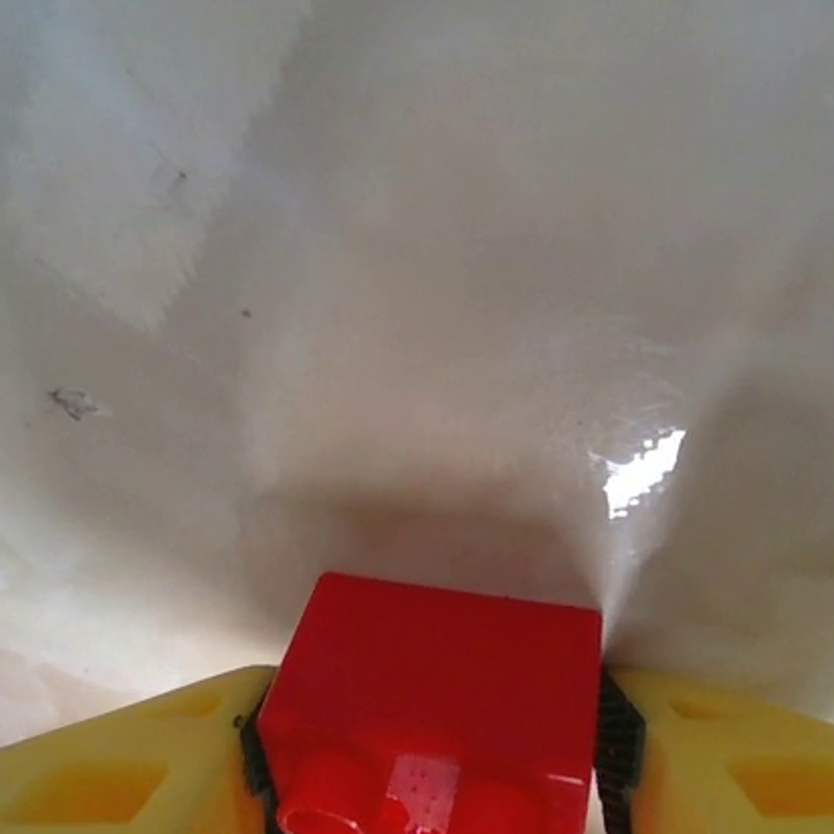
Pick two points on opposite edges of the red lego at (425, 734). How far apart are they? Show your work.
Physical size ≈ 3.1 cm
Opposite edges: (259, 721), (593, 748)
Size in pixels = √((593 − 259)² + (748 − 721)²) = 335 px
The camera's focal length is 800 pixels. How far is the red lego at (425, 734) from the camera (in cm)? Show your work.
Depth = focal length × physical size ÷ size in pixels = 800 × 3.1 ÷ 335 = 7.4 cm
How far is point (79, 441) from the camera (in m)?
0.085
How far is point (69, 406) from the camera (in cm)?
8.2
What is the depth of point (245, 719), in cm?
7.6
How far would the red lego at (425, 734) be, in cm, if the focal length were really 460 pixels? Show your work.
Depth = focal length × physical size ÷ size in pixels = 460 × 3.1 ÷ 335 = 4.3 cm
